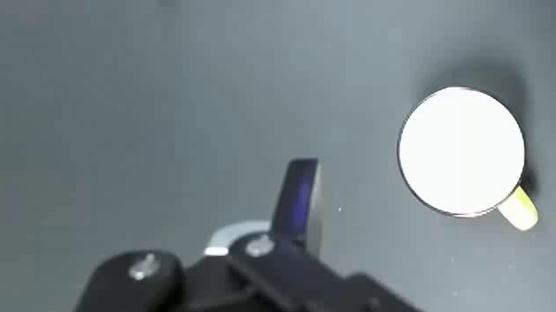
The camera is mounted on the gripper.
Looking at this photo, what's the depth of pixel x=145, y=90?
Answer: 650 mm.
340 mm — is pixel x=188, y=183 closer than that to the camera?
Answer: No.
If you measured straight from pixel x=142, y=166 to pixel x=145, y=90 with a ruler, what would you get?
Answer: 74 mm.
